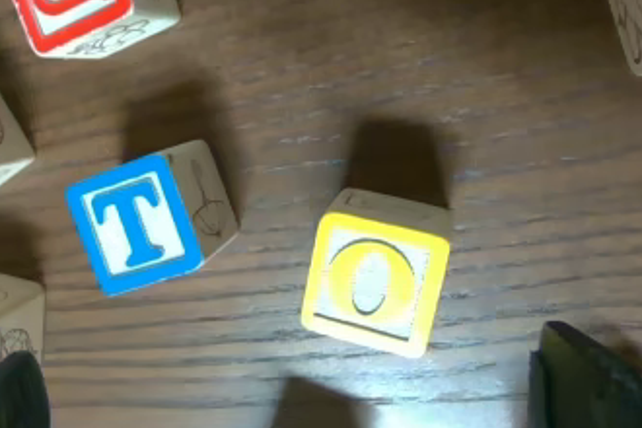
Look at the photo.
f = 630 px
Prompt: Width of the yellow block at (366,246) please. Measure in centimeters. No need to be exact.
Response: 3 centimetres

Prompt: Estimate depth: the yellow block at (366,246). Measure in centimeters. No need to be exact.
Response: 14 centimetres

